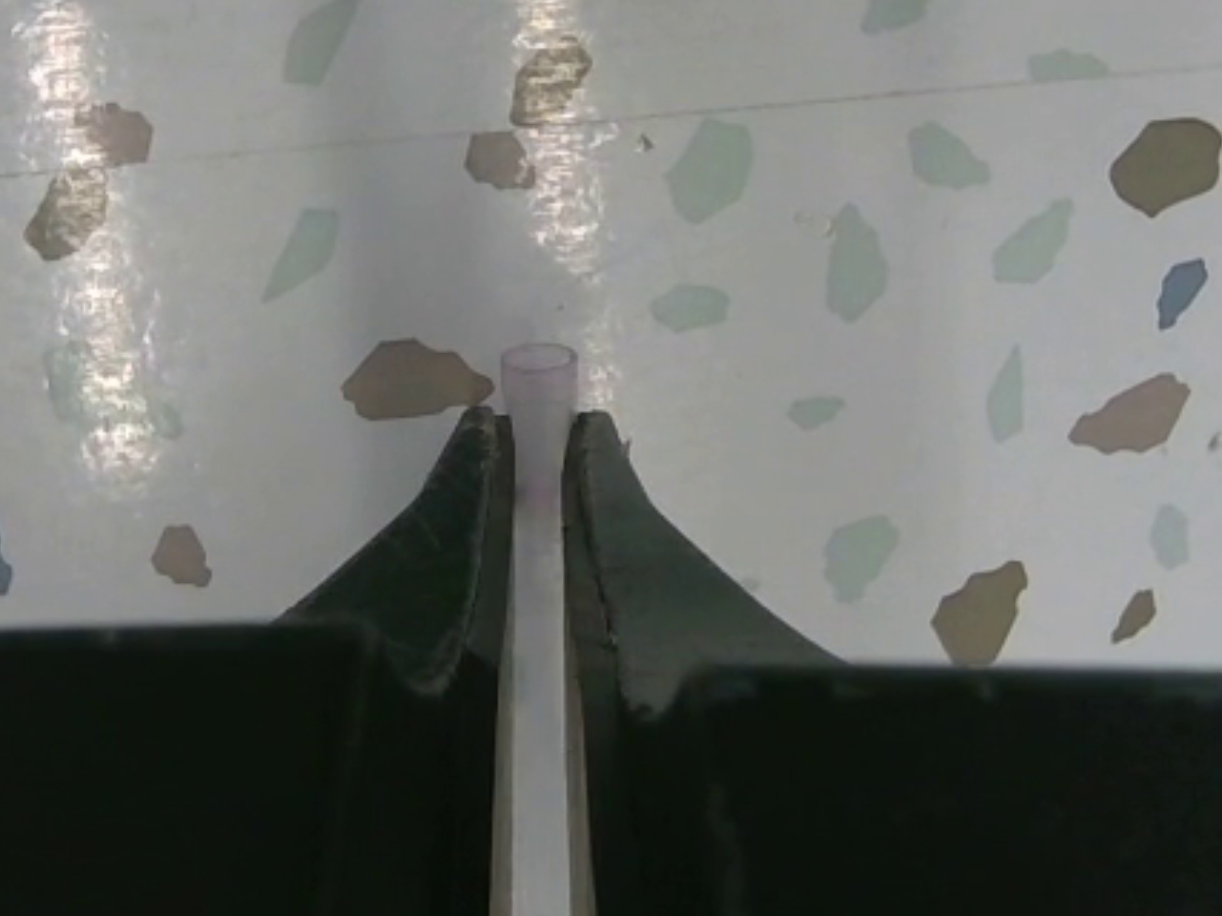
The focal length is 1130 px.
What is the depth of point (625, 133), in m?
0.16
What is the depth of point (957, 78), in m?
0.17
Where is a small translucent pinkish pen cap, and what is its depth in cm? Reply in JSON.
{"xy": [536, 370], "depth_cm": 16.2}
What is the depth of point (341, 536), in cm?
16.5
